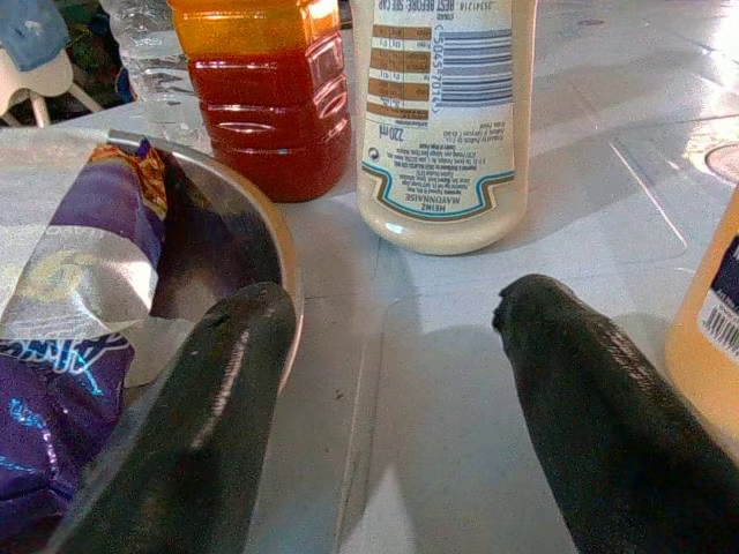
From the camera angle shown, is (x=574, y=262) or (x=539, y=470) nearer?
(x=539, y=470)

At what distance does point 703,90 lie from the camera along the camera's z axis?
0.26m

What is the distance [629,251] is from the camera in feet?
0.52

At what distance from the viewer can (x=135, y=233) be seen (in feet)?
0.44

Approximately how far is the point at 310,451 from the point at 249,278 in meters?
0.06

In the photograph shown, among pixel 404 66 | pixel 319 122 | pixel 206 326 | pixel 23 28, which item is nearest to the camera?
pixel 206 326

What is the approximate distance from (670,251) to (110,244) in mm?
174

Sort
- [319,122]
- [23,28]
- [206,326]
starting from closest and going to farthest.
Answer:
[206,326]
[319,122]
[23,28]

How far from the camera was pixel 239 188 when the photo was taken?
0.494 ft

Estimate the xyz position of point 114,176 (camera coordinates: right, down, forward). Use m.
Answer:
(-0.079, -0.030, 0.145)

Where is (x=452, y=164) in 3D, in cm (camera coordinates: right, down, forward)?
(2.6, -3.3, 14.5)

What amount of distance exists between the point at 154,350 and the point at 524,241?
0.12m

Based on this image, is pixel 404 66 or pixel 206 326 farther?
pixel 404 66

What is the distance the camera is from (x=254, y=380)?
7.4 centimetres

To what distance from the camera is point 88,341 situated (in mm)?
102

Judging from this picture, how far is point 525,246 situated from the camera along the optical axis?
16.3 cm

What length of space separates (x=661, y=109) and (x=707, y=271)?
0.19 m

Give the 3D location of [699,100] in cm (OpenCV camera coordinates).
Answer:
(18.0, -9.3, 25.1)

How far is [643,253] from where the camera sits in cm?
15.6

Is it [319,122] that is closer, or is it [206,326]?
[206,326]

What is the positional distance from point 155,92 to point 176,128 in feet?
0.06

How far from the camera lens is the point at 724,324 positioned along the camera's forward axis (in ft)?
0.31

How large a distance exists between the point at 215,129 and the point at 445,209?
10.6 centimetres
